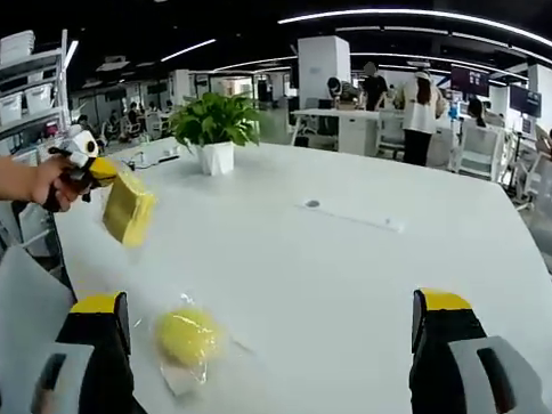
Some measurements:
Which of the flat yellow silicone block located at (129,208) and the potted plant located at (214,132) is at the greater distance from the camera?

potted plant

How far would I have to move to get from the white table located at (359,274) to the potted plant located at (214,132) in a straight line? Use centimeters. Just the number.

67.6

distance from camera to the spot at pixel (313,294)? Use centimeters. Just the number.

36.9

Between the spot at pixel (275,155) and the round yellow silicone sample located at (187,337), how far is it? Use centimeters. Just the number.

96.1

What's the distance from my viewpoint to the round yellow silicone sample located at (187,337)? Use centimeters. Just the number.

25.4

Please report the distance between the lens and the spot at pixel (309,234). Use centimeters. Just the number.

52.7

